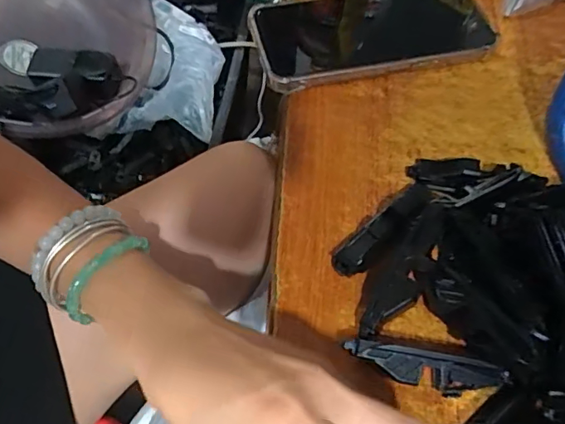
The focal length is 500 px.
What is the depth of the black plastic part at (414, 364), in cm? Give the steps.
Edges: (344, 349), (504, 372)
Physical span: about 8.0 cm
Span in the image = sqrt((504 - 344)^2 + (372 - 349)^2) = 162 px
Depth = focal length * physical span / span in the image = 500 * 8.0 / 162 = 24.7 cm
